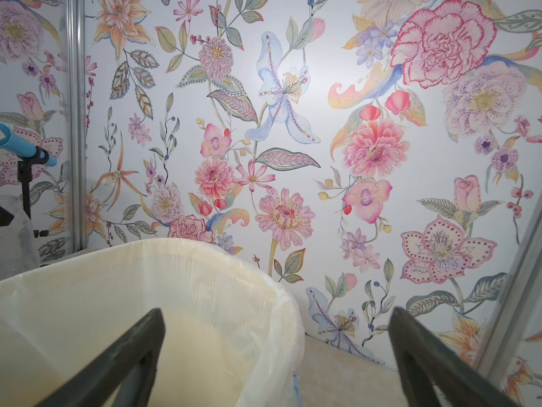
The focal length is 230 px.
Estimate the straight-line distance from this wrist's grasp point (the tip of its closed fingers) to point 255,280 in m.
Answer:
0.20

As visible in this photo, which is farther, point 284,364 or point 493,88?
point 493,88

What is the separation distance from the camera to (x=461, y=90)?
1.405ft

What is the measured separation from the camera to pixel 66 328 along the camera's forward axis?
0.25m

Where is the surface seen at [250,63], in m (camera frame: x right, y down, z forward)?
(-0.049, -0.323, 0.555)

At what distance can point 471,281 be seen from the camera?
1.569 ft

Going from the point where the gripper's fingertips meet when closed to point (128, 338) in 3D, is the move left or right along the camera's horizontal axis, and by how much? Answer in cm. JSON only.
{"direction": "left", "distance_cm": 5.1}

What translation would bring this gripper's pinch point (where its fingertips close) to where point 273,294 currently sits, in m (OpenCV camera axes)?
(0.001, 0.052, 0.174)

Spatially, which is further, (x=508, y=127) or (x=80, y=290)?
(x=508, y=127)

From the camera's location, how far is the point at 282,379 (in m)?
0.17

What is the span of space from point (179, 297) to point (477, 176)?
1.930 ft

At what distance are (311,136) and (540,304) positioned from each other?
53.0 cm

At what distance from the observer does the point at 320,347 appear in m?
0.59

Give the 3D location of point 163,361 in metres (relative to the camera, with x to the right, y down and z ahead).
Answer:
(-0.152, 0.208, 0.334)

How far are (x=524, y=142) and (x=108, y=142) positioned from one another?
3.499 feet

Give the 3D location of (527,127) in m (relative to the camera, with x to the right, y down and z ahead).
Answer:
(0.479, -0.132, 0.406)

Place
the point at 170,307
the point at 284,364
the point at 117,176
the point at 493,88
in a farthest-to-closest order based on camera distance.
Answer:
1. the point at 117,176
2. the point at 493,88
3. the point at 170,307
4. the point at 284,364

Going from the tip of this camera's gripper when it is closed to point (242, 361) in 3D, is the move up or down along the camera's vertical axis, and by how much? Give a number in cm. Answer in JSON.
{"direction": "down", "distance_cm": 14.3}

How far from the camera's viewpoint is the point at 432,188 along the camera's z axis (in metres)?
0.47

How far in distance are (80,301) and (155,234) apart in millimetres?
504

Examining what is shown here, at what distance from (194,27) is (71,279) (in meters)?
0.61

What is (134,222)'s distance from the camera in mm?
765

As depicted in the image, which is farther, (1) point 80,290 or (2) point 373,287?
(2) point 373,287

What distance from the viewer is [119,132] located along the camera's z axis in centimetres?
73.0

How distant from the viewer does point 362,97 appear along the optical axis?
0.49 metres

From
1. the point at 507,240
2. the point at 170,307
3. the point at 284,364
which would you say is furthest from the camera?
the point at 507,240

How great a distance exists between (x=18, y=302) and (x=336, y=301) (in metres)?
0.56
